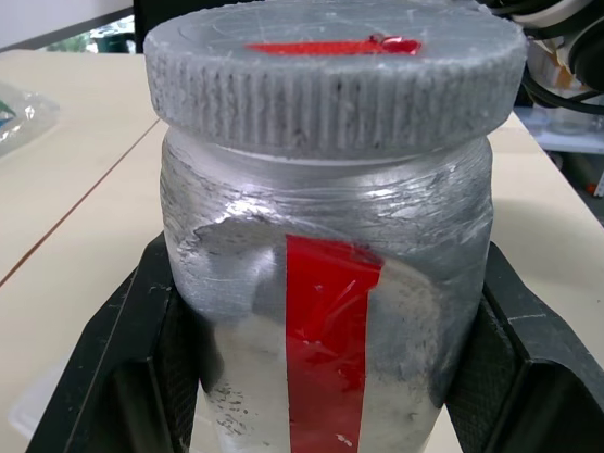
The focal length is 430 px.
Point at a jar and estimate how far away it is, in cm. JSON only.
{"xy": [325, 185], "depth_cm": 5.2}
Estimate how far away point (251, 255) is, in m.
0.057
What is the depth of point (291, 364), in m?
0.061
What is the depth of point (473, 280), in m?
0.061
